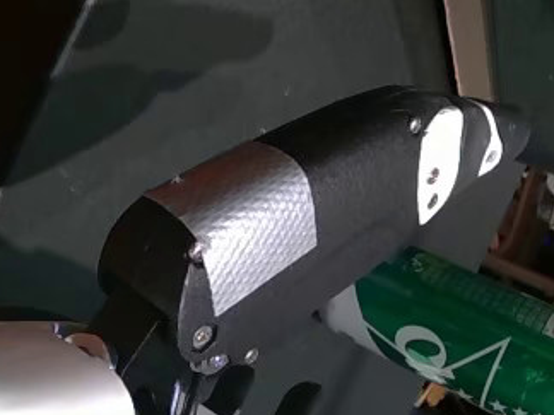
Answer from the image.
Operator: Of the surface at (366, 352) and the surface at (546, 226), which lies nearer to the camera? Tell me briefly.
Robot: The surface at (366, 352), I think.
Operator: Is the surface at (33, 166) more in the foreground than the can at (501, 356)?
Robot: Yes.
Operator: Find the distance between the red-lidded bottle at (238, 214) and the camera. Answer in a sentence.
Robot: This image doesn't seem to have a red-lidded bottle in it.
